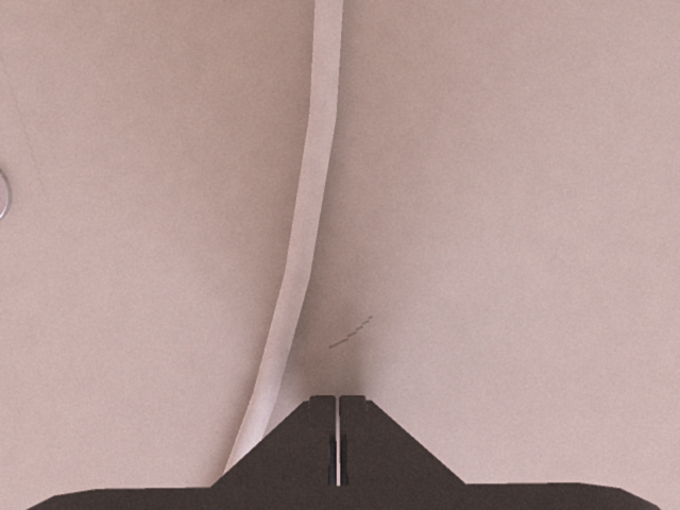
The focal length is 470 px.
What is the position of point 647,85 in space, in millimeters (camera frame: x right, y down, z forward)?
(78, -43, 119)

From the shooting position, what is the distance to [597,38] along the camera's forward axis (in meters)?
0.117

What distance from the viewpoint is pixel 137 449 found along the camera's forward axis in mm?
136

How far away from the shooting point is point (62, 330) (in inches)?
5.09

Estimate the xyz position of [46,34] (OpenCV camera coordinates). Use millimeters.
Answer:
(-72, -54, 116)

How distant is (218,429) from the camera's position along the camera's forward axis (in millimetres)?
135

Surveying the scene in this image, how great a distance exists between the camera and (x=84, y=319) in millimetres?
129

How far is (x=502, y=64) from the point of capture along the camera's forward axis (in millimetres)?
118

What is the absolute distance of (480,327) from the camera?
130mm

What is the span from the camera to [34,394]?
133mm

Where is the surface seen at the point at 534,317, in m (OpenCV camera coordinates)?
(0.054, 0.017, 0.130)

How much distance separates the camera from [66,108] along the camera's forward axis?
4.68 inches
